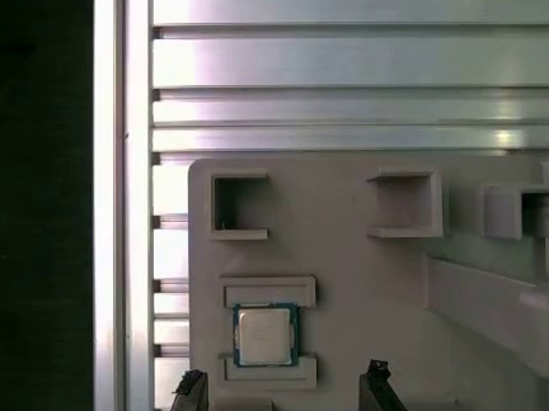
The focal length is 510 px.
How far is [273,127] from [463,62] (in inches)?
4.99

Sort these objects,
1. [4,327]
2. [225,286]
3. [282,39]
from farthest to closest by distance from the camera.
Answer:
1. [4,327]
2. [282,39]
3. [225,286]

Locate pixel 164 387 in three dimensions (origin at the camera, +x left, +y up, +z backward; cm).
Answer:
(6.9, -11.4, -31.4)

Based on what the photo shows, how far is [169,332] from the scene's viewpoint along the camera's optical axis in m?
0.314

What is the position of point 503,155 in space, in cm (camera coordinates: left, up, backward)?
(-14.2, 3.1, -31.7)

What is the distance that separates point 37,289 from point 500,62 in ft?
3.706

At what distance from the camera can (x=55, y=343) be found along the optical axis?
116.1cm

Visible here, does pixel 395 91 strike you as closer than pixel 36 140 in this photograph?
Yes

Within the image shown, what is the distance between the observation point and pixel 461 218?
31.4 cm

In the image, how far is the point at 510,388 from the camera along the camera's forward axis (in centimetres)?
31.4

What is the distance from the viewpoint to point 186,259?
31.4 cm

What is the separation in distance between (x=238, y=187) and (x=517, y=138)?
0.179 m

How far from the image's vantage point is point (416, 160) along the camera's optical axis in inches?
12.51

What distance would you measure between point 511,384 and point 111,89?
308mm

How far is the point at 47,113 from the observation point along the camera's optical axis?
1.165 meters

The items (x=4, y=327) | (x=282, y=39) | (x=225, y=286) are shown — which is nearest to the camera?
(x=225, y=286)

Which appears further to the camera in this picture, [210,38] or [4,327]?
[4,327]

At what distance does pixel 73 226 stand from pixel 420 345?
3.351ft

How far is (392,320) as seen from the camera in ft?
1.021

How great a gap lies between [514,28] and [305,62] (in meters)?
0.135

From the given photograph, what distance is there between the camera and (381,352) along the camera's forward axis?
311 millimetres

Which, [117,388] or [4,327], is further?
[4,327]

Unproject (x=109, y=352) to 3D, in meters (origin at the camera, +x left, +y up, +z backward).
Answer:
(0.103, -0.092, -0.312)
